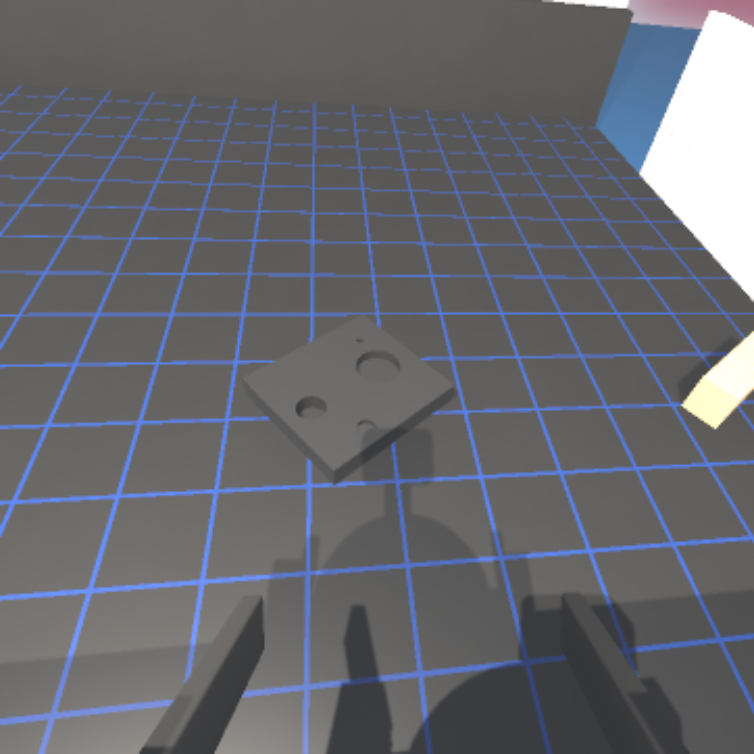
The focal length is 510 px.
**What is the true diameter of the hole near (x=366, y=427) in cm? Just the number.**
1.2

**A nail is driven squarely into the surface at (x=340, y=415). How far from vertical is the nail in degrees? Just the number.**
0

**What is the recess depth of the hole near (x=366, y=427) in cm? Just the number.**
0.3

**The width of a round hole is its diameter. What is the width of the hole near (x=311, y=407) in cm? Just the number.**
1.9

